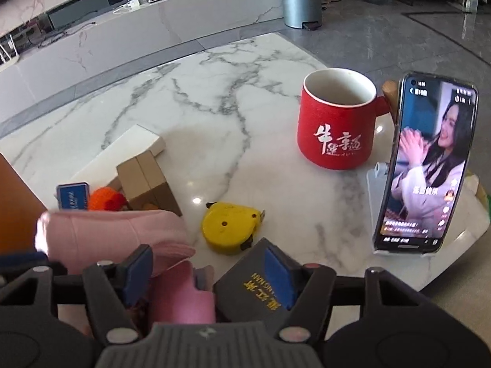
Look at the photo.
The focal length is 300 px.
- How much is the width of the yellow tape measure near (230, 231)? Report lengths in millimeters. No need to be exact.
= 55
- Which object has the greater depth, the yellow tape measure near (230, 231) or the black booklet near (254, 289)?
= yellow tape measure
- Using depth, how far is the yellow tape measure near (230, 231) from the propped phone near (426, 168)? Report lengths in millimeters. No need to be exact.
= 188
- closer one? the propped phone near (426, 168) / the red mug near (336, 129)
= propped phone
